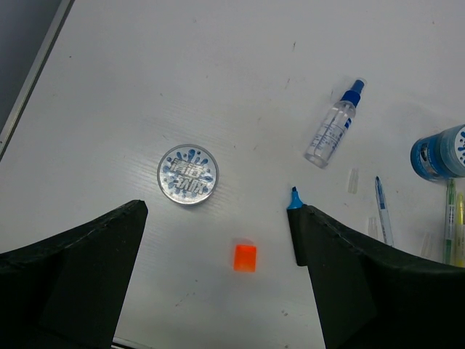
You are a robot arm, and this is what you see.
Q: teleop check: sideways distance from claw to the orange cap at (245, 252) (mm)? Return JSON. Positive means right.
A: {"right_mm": 22}
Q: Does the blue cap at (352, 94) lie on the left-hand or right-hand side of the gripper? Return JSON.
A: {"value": "right"}
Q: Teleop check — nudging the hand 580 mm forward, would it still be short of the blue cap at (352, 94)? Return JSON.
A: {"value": false}
